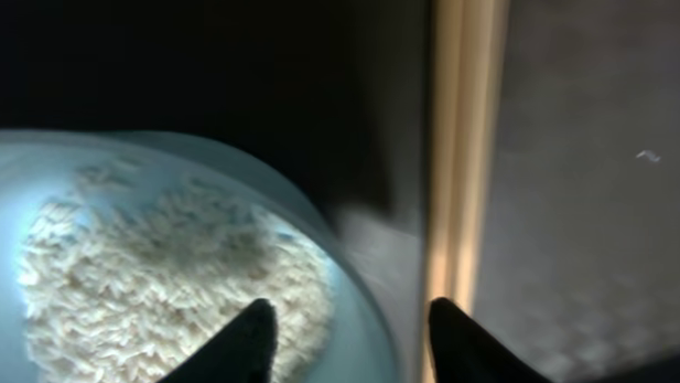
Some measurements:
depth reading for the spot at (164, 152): 3.7 inches
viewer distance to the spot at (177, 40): 3.7 inches
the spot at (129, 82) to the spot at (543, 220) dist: 5.4 inches
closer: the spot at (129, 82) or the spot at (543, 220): the spot at (129, 82)
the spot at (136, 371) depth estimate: 4.4 inches
